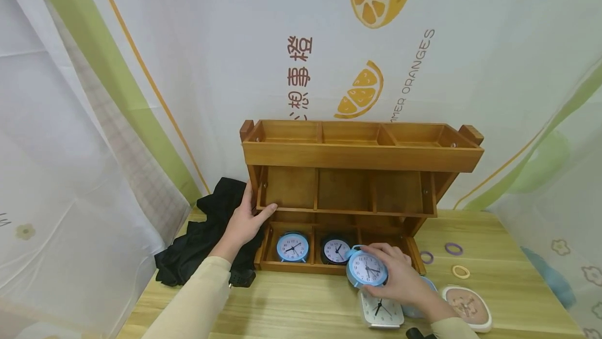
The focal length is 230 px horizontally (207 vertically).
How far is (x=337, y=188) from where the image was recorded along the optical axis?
55.7cm

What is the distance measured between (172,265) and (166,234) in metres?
0.12

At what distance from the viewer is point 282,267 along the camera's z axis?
0.58m

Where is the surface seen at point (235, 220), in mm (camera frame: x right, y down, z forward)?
(-141, 122, 484)

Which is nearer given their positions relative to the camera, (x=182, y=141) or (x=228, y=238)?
(x=228, y=238)

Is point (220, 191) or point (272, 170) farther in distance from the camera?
point (220, 191)

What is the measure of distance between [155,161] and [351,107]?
0.49 metres

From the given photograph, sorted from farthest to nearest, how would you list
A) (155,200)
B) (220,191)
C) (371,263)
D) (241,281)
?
(220,191) → (155,200) → (371,263) → (241,281)

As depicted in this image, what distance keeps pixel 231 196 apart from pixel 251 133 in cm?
29.4

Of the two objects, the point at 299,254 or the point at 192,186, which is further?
the point at 192,186

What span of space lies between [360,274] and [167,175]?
560 mm

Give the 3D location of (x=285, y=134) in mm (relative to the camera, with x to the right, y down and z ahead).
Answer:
(-35, -86, 497)

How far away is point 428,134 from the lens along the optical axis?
1.567ft

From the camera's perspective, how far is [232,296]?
0.55 m

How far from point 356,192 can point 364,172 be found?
0.191 feet

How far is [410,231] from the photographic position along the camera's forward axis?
61.6 centimetres

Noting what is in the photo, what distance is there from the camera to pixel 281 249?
2.010 ft

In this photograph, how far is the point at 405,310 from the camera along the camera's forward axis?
484mm

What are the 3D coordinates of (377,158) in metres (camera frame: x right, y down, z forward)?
(0.129, -0.022, 0.385)

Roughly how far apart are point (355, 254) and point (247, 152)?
364 mm

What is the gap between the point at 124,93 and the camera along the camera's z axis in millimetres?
415

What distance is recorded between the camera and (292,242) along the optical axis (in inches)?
24.84

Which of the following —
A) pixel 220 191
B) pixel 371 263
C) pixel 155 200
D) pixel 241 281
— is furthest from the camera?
pixel 220 191
